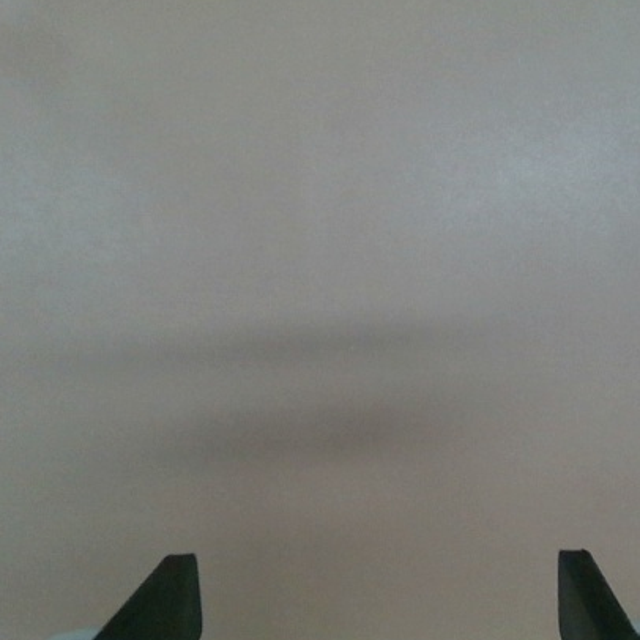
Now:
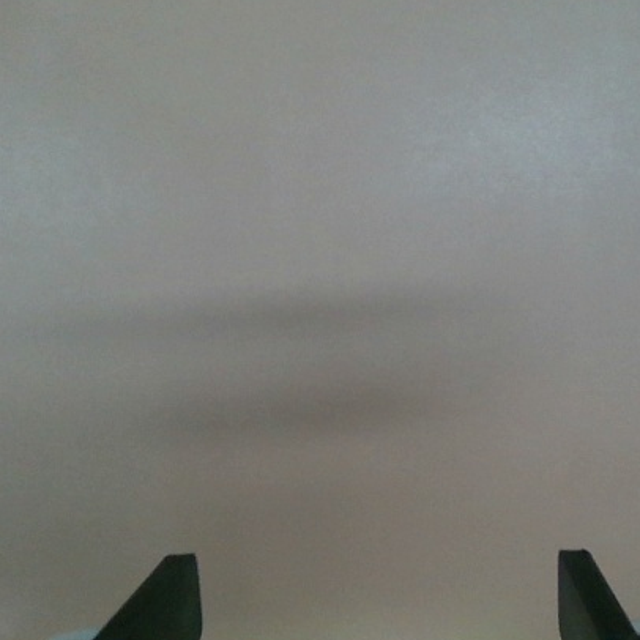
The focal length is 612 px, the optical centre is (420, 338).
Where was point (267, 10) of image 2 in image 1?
[305, 56]
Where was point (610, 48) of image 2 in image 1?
[635, 91]
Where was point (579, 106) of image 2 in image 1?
[605, 146]
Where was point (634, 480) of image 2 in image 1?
out of view
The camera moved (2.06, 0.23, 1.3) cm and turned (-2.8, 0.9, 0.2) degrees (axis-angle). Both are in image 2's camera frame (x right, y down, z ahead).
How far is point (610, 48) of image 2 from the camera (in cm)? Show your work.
Same point in image 1: (635, 91)
Lens distortion: small
With the camera's turn undone = (635, 91) rotated by (2.8, -0.9, -0.2) degrees = (628, 56)
Parallax in x = 628 − 610 = 18 px
Pixels from centre = 628 − 420 = 208 px
Depth = (focal length × move right − pixels from centre × move ahead) / parallax = (612 × 2.06 − 208 × 1.3) / 18 = (1260.72 − 270.4) / 18 = 990.32 / 18 = 55.0 cm
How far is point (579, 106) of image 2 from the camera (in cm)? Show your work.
Same point in image 1: (605, 146)
Lens distortion: small
With the camera's turn undone = (605, 146) rotated by (2.8, -0.9, -0.2) degrees = (597, 113)
Parallax in x = 597 − 579 = 18 px
Pixels from centre = 597 − 420 = 177 px
Depth = (focal length × move right − pixels from centre × move ahead) / parallax = (612 × 2.06 − 177 × 1.3) / 18 = (1260.72 − 230.1) / 18 = 1030.62 / 18 = 57.3 cm
